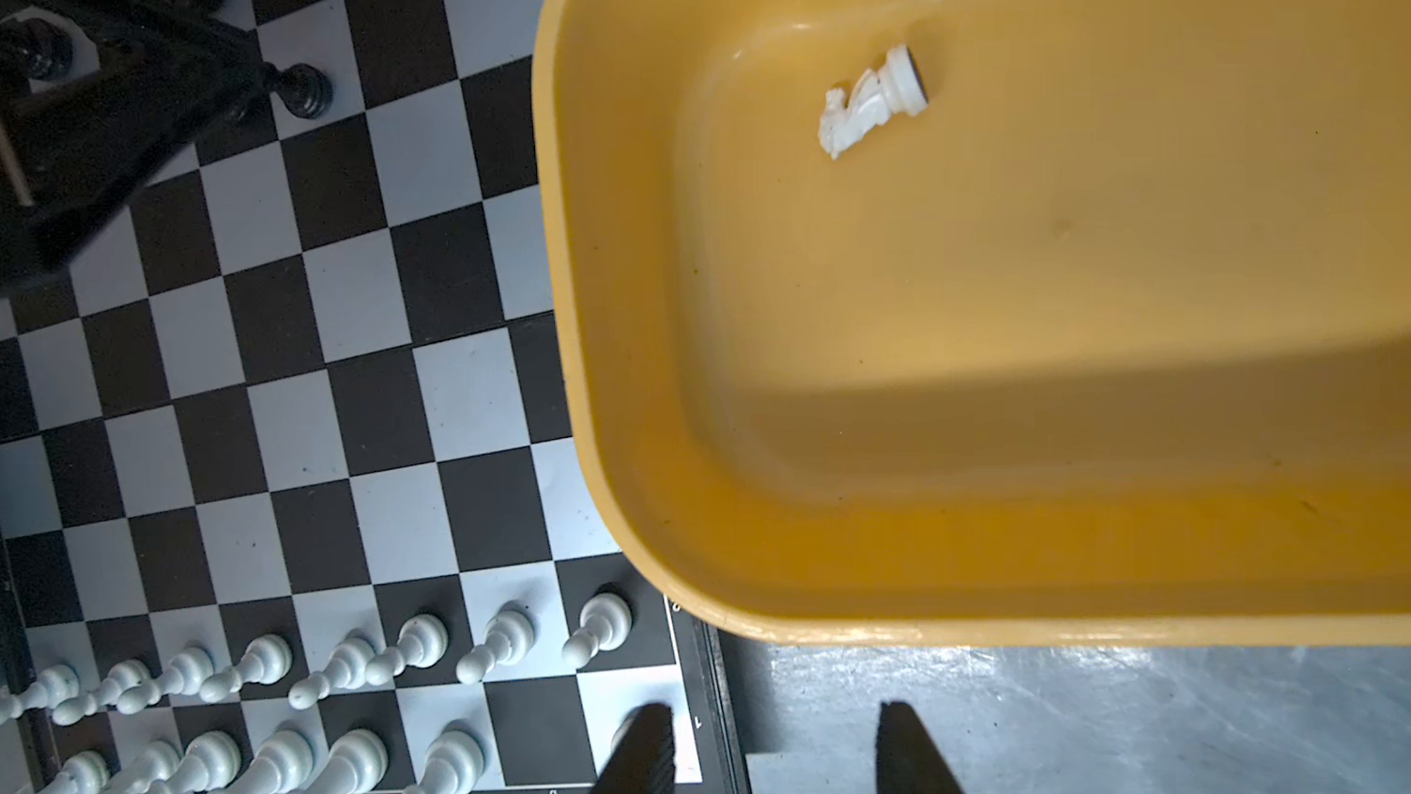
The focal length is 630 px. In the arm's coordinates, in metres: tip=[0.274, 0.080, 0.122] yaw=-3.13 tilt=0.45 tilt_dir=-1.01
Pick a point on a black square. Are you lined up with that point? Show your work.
Black square: at (490, 483)
Where the gripper would land: (819, 599)
Error right in the picture ≈ -0.114 m
Error up in the picture ≈ 0.009 m
Picture right, in the arm's axes = (cos(yaw), sin(yaw)) = (cos(-3.13), sin(-3.13)) = (-1.000, -0.012)
Picture up, in the arm's axes = (-sin(yaw), cos(yaw)) = (0.012, -1.000)
Move = error right × picture right + error up × picture up = -0.114 × (-1.000, -0.012) + 0.009 × (0.012, -1.000) = (0.114, -0.008) m
Goal = tip + move = (0.274, 0.080) + (0.114, -0.008) = (0.388, 0.072) m
Length of the move = √(0.114² + (-0.008)²) = 0.114 m
Lined up (within 0.02 m)? 0.114 ≥ 0.02, so no
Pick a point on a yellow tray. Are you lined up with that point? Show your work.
Yellow tray: at (1217, 338)
Where the gripper would land: (819, 599)
Error right in the picture ≈ 0.099 m
Error up in the picture ≈ 0.054 m
Picture right, in the arm's axes = (cos(yaw), sin(yaw)) = (cos(-3.13), sin(-3.13)) = (-1.000, -0.012)
Picture up, in the arm's axes = (-sin(yaw), cos(yaw)) = (0.012, -1.000)
Move = error right × picture right + error up × picture up = 0.099 × (-1.000, -0.012) + 0.054 × (0.012, -1.000) = (-0.098, -0.055) m
Goal = tip + move = (0.274, 0.080) + (-0.098, -0.055) = (0.176, 0.025) m
Length of the move = √((-0.098)² + (-0.055)²) = 0.112 m
Lined up (within 0.02 m)? 0.112 ≥ 0.02, so no
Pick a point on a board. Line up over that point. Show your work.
Board: at (278, 444)
Where the gripper would land: (819, 599)
Error right in the picture ≈ -0.199 m
Error up in the picture ≈ 0.017 m
Picture right, in the arm's axes = (cos(yaw), sin(yaw)) = (cos(-3.13), sin(-3.13)) = (-1.000, -0.012)
Picture up, in the arm's axes = (-sin(yaw), cos(yaw)) = (0.012, -1.000)
Move = error right × picture right + error up × picture up = -0.199 × (-1.000, -0.012) + 0.017 × (0.012, -1.000) = (0.199, -0.015) m
Goal = tip + move = (0.274, 0.080) + (0.199, -0.015) = (0.473, 0.065) m
Length of the move = √(0.199² + (-0.015)²) = 0.200 m
Lined up to begin with (within 0.02 m)? 0.200 ≥ 0.02, so no
